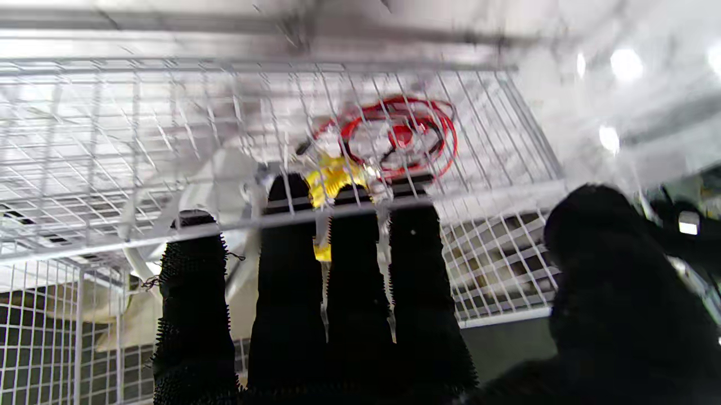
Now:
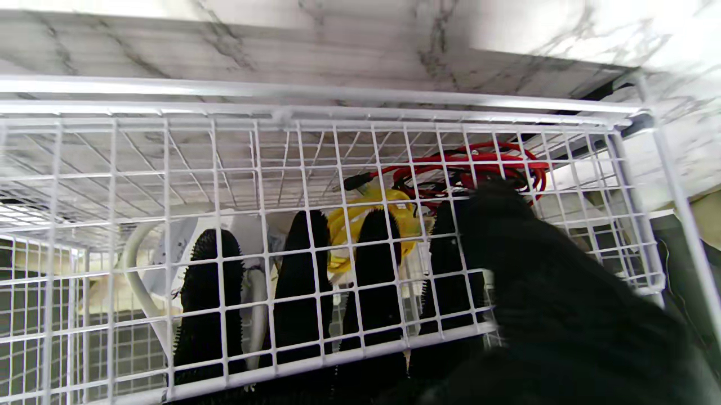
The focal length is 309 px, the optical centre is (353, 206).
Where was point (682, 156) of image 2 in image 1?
[512, 196]
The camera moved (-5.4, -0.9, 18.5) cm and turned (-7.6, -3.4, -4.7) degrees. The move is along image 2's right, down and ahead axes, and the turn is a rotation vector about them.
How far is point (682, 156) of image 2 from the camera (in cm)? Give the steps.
Same point in image 1: (512, 196)
Lens distortion: too large to triangulate
Depth by eye ≈ 34.6 cm
